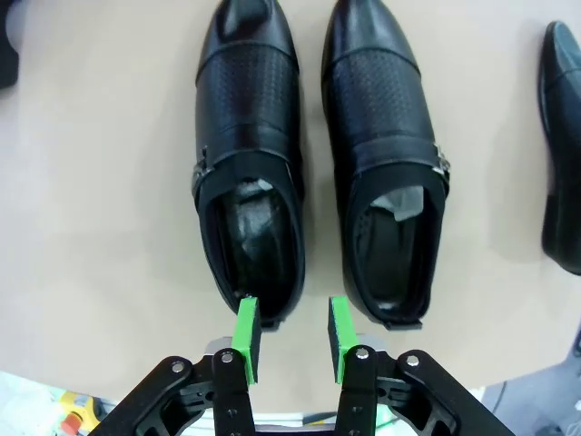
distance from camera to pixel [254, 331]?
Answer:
Around 12.5 centimetres.
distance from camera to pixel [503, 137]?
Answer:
Around 27.6 centimetres.
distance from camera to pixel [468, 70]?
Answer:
Around 26.1 centimetres.
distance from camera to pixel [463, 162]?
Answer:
Around 28.3 centimetres.
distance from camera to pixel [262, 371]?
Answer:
Around 33.6 centimetres.
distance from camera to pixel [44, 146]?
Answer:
Around 27.8 centimetres.
